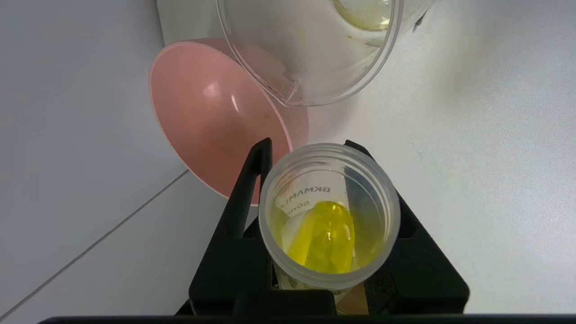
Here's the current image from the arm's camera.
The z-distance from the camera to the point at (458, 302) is 0.063m.
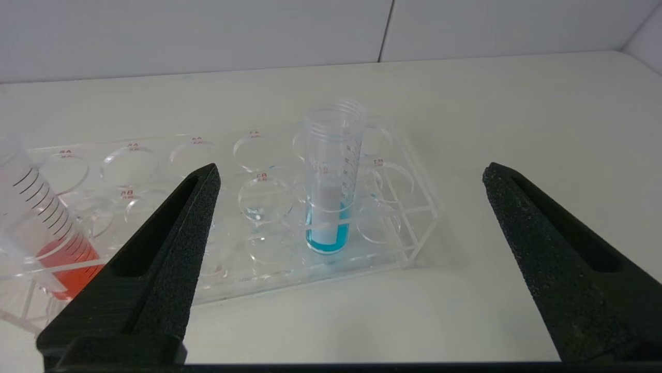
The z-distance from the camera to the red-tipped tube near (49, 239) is 0.163m.
